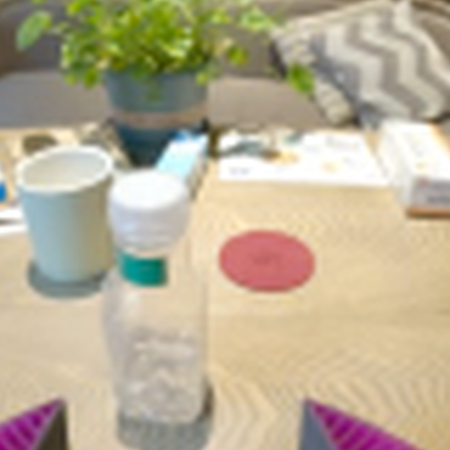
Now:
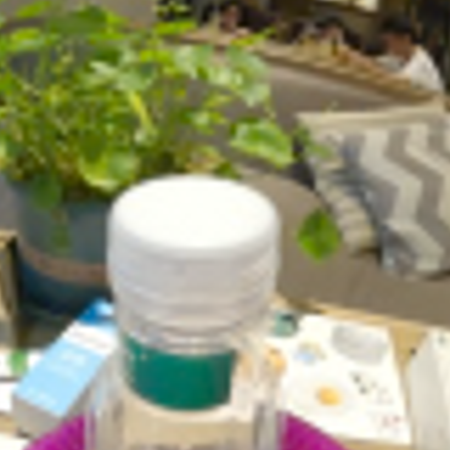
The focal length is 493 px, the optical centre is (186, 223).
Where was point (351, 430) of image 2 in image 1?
[348, 180]
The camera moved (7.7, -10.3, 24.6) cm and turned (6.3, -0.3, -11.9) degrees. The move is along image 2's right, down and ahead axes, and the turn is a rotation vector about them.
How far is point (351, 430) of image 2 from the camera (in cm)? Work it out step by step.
In image 1: (348, 180)
Lens distortion: too large to triangulate
Depth ≈ 33.4 cm
